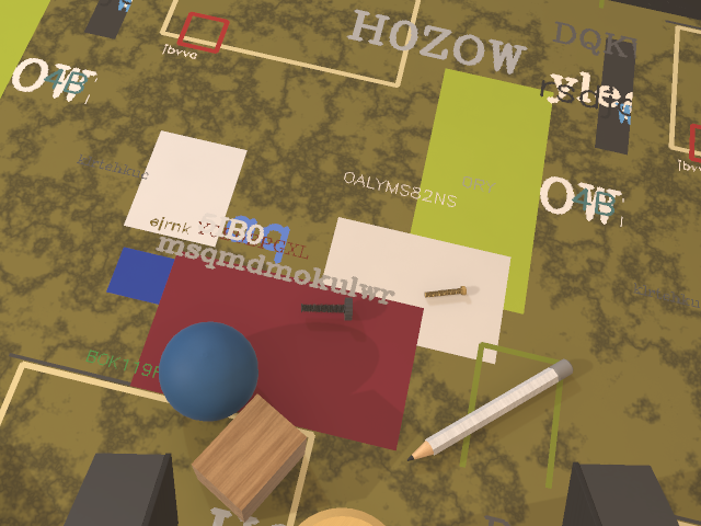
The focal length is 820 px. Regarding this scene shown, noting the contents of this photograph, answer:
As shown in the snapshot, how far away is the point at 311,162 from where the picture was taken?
1.862 feet

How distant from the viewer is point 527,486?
18.99 inches

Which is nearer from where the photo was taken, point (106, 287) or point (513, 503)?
point (513, 503)

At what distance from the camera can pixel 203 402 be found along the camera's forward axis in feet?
1.451

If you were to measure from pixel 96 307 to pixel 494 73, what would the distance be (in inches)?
13.14

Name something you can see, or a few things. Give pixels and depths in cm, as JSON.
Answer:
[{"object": "ball", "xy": [208, 372], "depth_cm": 43.9}, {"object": "block", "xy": [250, 457], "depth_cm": 43.4}, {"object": "pencil", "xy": [493, 410], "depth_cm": 49.0}, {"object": "bolt", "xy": [332, 308], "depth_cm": 51.1}]

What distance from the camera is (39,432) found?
18.59 inches

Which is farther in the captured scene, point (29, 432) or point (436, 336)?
point (436, 336)

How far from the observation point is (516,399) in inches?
19.47

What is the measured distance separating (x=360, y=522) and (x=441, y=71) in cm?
37.7

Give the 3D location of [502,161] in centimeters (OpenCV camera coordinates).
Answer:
(10.8, -7.2, 58.1)

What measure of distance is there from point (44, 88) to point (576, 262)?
0.391 metres

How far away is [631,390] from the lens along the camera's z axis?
51.4 cm

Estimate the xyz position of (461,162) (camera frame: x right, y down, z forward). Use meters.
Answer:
(0.078, -0.071, 0.577)

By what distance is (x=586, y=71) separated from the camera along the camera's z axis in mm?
622

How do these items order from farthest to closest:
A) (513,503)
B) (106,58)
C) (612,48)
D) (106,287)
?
1. (612,48)
2. (106,58)
3. (106,287)
4. (513,503)

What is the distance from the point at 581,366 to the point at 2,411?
0.353 metres

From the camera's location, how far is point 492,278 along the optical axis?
54.0 cm
